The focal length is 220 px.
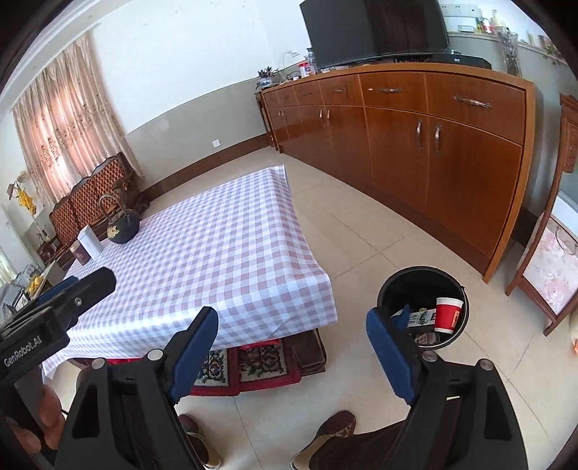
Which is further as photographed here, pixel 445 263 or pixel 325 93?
pixel 325 93

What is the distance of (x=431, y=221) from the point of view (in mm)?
859

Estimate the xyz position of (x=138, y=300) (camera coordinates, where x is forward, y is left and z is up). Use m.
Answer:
(0.384, 0.326, -0.109)

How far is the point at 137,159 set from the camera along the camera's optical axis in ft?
7.04

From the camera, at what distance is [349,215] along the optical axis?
3.839ft

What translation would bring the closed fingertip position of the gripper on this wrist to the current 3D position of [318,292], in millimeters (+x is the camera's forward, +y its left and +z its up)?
(200, -40, -29)

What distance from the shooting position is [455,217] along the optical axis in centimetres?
70.1

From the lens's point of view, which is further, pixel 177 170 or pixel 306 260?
pixel 177 170

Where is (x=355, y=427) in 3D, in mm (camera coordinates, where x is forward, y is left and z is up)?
(437, -173, -484)

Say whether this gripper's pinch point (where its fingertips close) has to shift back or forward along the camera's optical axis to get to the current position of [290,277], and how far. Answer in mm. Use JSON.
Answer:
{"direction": "forward", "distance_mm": 200}

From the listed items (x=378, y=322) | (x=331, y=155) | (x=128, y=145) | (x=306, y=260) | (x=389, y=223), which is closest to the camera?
(x=378, y=322)

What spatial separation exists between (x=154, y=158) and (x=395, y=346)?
3032mm

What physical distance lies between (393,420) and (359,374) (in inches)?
7.49

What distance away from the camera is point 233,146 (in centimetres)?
258.2

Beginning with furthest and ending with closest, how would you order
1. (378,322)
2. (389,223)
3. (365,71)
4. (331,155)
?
(331,155)
(389,223)
(365,71)
(378,322)

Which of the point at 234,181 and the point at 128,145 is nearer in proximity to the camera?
the point at 234,181

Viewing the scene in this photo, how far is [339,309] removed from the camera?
770 mm

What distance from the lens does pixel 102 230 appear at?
1.74m

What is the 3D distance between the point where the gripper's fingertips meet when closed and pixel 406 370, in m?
0.08

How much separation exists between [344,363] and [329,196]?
3.379 feet

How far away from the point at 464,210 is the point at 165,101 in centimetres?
297.7

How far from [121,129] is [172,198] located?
1.23m

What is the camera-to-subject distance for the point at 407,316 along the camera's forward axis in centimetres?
54.9

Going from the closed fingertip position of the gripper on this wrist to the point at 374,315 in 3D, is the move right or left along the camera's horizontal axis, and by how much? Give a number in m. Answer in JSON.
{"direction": "right", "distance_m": 0.042}

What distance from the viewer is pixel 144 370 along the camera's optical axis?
0.06 meters

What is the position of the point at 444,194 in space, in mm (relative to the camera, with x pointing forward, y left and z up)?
(710, -609, 217)

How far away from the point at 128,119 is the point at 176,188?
46.68 inches
